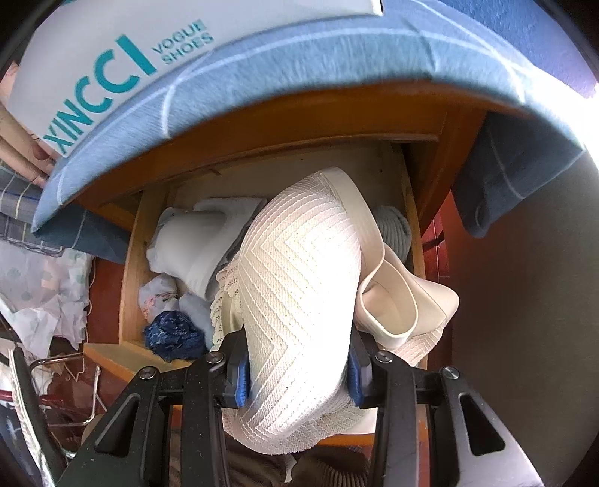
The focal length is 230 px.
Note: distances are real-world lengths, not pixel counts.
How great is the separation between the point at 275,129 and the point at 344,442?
0.193 metres

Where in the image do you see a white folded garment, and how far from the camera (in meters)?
[195,247], 0.227 meters

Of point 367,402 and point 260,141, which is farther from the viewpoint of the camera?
point 260,141

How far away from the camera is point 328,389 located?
7.9 centimetres

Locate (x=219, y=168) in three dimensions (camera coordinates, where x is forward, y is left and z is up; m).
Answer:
(0.330, 0.125, 0.136)

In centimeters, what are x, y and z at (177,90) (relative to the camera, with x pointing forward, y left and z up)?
(6.0, 4.5, 6.1)

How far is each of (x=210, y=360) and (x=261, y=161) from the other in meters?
0.306

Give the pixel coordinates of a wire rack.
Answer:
(57,360)

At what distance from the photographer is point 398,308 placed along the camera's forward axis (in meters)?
0.115

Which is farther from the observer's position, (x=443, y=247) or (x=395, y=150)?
(x=443, y=247)

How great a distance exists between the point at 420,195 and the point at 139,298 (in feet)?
1.218

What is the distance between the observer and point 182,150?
0.477ft

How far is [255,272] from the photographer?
0.096m

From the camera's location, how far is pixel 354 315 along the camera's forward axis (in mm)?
105

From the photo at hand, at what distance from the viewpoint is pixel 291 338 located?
83mm

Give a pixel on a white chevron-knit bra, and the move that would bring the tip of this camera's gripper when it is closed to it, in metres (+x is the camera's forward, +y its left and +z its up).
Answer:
(300, 300), offset (-0.041, 0.001, 0.019)

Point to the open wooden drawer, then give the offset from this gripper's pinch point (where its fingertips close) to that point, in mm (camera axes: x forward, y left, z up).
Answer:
[129,269], offset (134, 242, 16)

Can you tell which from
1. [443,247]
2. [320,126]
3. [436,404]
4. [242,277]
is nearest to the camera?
[436,404]

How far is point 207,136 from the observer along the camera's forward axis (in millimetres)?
133

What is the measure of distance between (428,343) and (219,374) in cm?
11.3

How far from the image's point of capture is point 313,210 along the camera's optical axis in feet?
0.359
